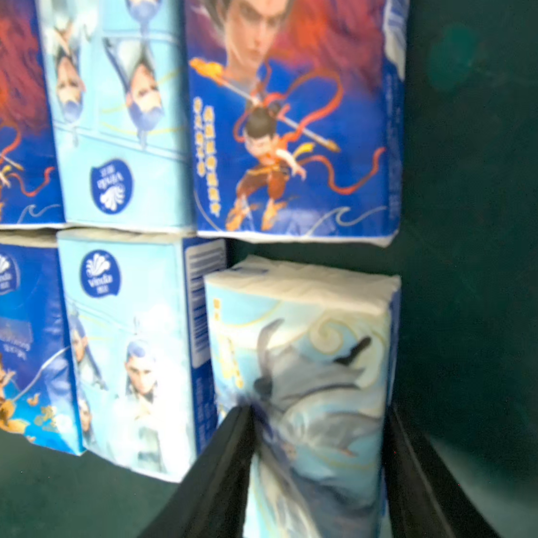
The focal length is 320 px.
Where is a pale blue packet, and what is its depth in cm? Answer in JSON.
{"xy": [307, 342], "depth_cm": 7.9}
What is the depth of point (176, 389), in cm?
9.7
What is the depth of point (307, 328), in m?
0.08
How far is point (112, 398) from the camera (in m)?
0.11
